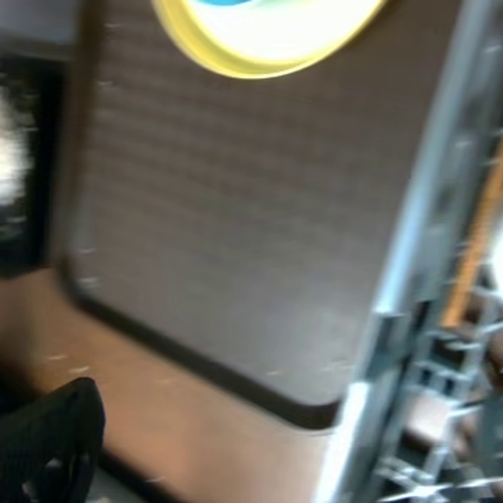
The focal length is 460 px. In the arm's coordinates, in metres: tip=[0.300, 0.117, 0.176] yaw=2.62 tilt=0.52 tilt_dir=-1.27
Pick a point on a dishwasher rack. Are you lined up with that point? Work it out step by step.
Dishwasher rack: pixel (468, 369)
Where the gripper would land: (420, 307)
Error right in the picture ≈ 0.018 m
Error up in the picture ≈ -0.045 m
Picture right, in the arm's axes = (cos(yaw), sin(yaw)) = (cos(2.62), sin(2.62)) = (-0.867, 0.498)
Picture up, in the arm's axes = (-sin(yaw), cos(yaw)) = (-0.498, -0.867)
Move = error right · picture right + error up · picture up = 0.018 · (-0.867, 0.498) + (-0.045) · (-0.498, -0.867) = (0.007, 0.048) m
New position = tip + move = (0.300, 0.117) + (0.007, 0.048) = (0.307, 0.165) m
Distance to move = √(0.007² + 0.048²) = 0.049 m
Lined up (within 0.02 m)? 0.049 ≥ 0.02, so no
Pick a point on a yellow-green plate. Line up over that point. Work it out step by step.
Yellow-green plate: pixel (257, 39)
Where the gripper would land: (420, 307)
Error right in the picture ≈ -0.116 m
Error up in the picture ≈ 0.152 m
Picture right, in the arm's axes = (cos(yaw), sin(yaw)) = (cos(2.62), sin(2.62)) = (-0.867, 0.498)
Picture up, in the arm's axes = (-sin(yaw), cos(yaw)) = (-0.498, -0.867)
Move = error right · picture right + error up · picture up = -0.116 · (-0.867, 0.498) + 0.152 · (-0.498, -0.867) = (0.025, -0.190) m
New position = tip + move = (0.300, 0.117) + (0.025, -0.190) = (0.325, -0.073) m
Distance to move = √(0.025² + (-0.190)²) = 0.192 m
Lined up to begin with (within 0.02 m)? 0.192 ≥ 0.02, so no
